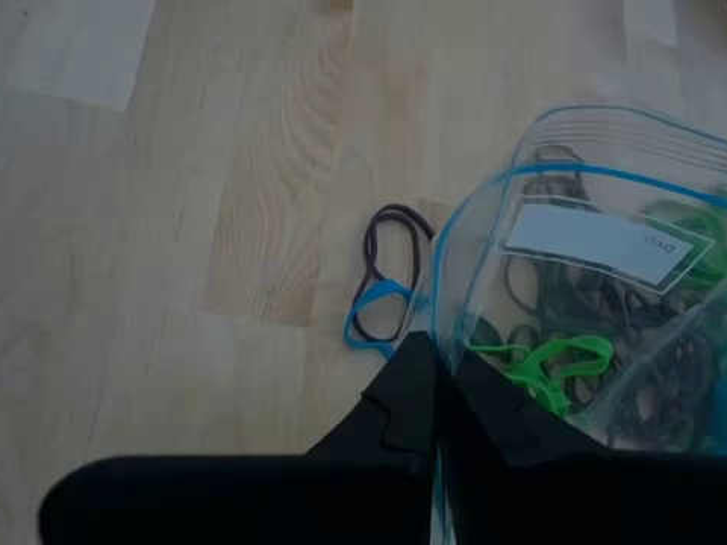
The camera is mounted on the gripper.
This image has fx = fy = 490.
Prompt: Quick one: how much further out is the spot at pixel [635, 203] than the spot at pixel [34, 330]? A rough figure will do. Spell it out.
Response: four inches

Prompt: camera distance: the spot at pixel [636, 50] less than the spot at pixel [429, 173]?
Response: no

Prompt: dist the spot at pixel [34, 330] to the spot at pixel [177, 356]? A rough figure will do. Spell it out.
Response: two inches

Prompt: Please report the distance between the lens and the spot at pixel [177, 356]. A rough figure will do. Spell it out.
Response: seven inches

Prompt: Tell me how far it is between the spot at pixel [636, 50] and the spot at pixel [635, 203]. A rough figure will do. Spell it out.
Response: four inches

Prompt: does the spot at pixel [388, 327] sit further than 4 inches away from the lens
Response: yes

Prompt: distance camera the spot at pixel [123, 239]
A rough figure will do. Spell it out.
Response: seven inches

